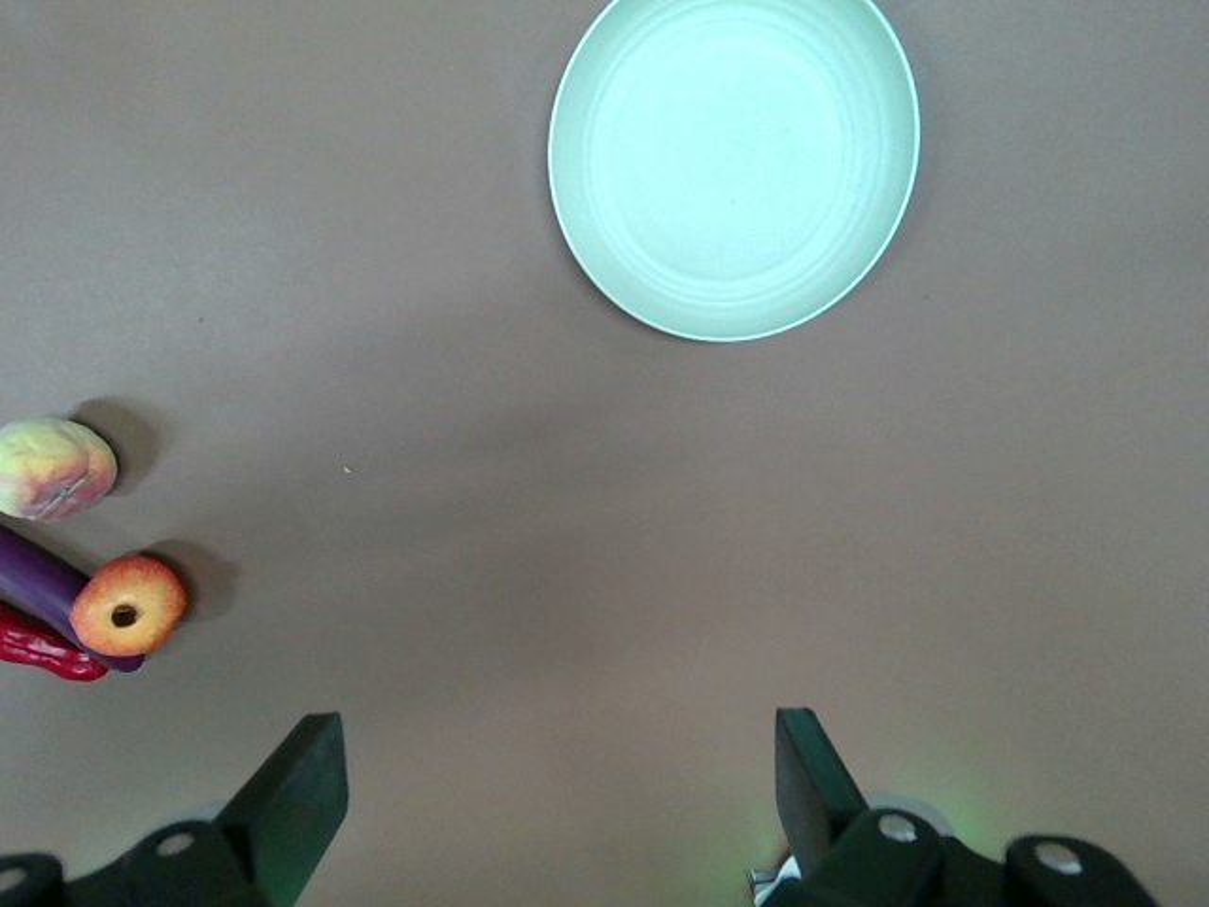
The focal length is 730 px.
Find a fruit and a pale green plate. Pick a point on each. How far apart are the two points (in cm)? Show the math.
Fruit: at (127, 609), depth ≈ 54.6 cm
Pale green plate: at (737, 136), depth ≈ 45.8 cm
Difference in the image plane ≈ 54.5 cm
Depth difference = 54.6 - 45.8 = 8.8 cm
Distance = √(difference in the image plane² + depth difference²) = √(54.5² + 8.8²) = 55.2 cm
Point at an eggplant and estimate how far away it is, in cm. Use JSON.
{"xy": [40, 584], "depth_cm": 57.3}
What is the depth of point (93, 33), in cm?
46.4
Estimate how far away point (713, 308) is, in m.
0.489
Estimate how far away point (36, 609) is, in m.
0.578
